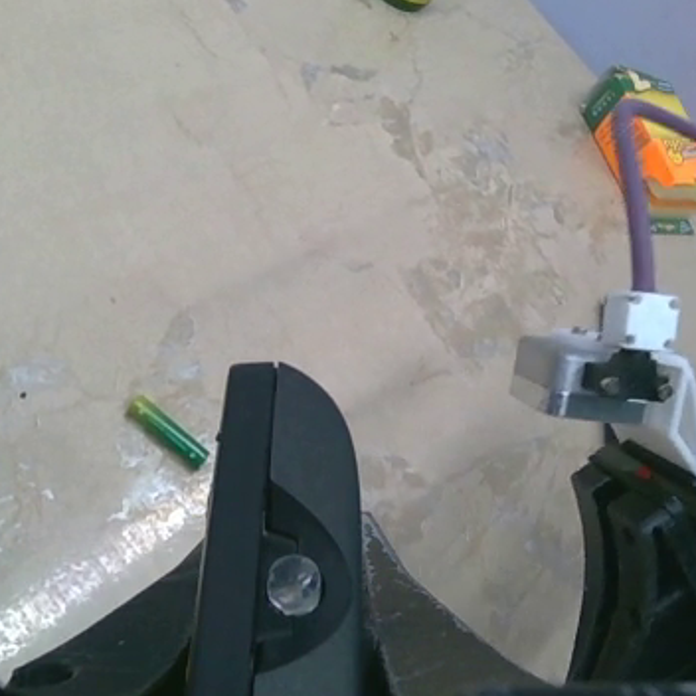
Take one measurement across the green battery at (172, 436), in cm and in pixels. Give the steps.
Actual size ≈ 4.4 cm
Endpoints: (130, 401), (203, 462)
Size in the image = √((203 - 130)² + (462 - 401)²) = 95 px
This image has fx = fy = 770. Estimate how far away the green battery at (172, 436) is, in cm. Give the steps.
Distance = focal length · actual size / size in the image = 770 · 4.4 / 95 = 35.7 cm
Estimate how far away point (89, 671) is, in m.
0.073
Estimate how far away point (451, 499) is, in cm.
42.4
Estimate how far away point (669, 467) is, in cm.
27.1
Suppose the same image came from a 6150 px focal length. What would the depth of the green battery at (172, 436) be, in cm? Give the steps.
Distance = focal length · actual size / size in the image = 6150 · 4.4 / 95 = 284.8 cm
